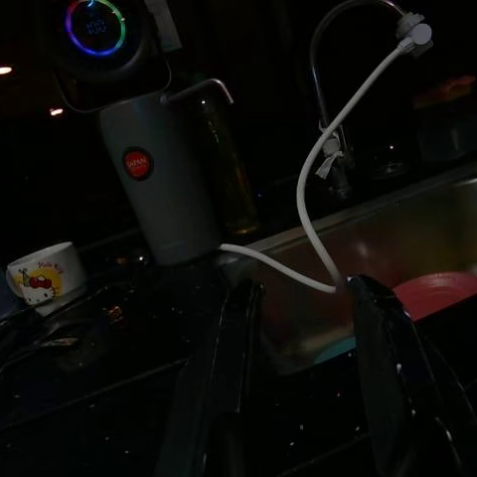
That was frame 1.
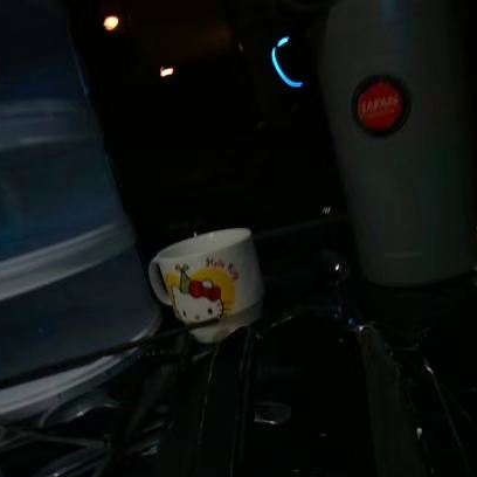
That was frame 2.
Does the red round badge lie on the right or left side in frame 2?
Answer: right
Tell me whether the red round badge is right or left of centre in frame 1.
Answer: left
